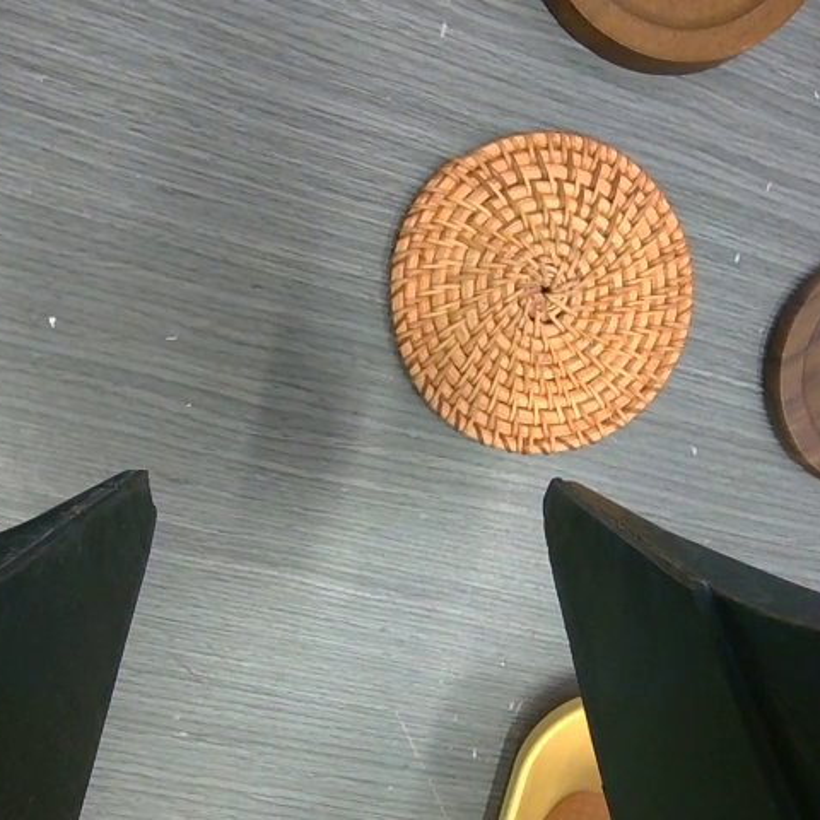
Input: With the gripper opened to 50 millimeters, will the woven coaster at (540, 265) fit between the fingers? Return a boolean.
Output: false
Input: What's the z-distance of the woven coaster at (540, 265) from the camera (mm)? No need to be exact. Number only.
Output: 222
